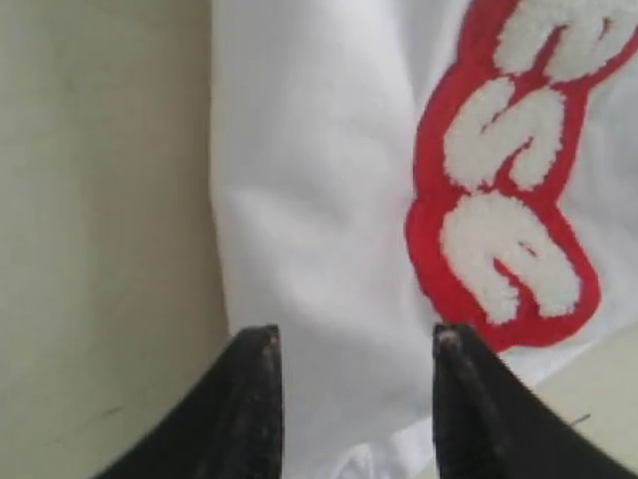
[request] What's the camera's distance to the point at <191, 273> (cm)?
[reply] roughly 17.5 centimetres
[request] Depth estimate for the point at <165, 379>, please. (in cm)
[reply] roughly 18.0 centimetres
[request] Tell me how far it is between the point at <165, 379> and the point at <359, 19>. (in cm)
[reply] roughly 10.0 centimetres
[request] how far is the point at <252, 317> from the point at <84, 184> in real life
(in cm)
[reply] roughly 5.0 centimetres
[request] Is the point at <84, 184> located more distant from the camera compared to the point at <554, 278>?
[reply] no
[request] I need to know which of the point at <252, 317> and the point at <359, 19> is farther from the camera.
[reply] the point at <252, 317>
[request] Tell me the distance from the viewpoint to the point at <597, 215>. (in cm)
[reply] roughly 23.3 centimetres
